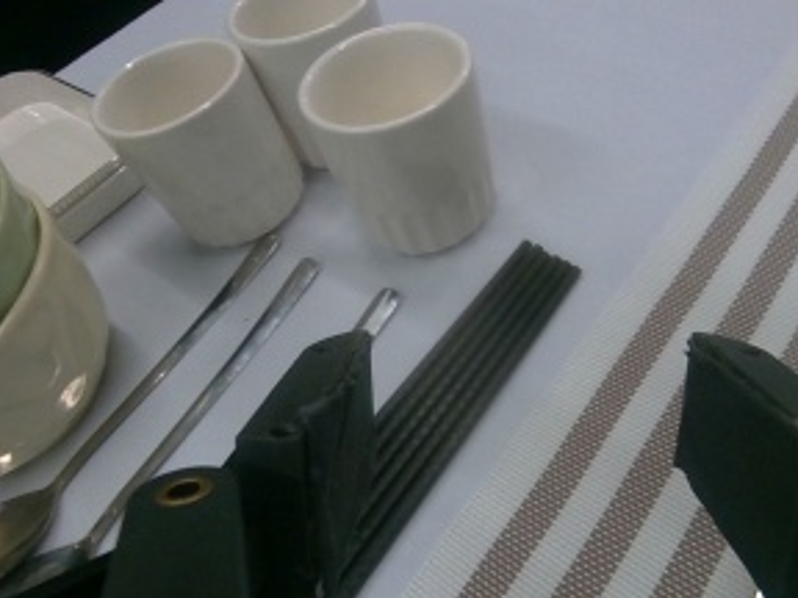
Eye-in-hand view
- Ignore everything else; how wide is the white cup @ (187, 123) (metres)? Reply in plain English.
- To grasp the white cup @ (187, 123), the gripper must open about 0.057 metres.
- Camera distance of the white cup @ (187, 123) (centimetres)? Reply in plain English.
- The range from the camera to the white cup @ (187, 123) is 21.9 centimetres.
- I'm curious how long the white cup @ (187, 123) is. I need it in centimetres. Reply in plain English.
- The estimate for the length of the white cup @ (187, 123) is 8.7 centimetres.
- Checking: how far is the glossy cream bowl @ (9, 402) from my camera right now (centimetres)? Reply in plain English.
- Relative to the camera, the glossy cream bowl @ (9, 402) sits at a depth of 19.3 centimetres.
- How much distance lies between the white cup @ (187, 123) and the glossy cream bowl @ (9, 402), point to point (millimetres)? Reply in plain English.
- The distance of the white cup @ (187, 123) from the glossy cream bowl @ (9, 402) is about 112 millimetres.
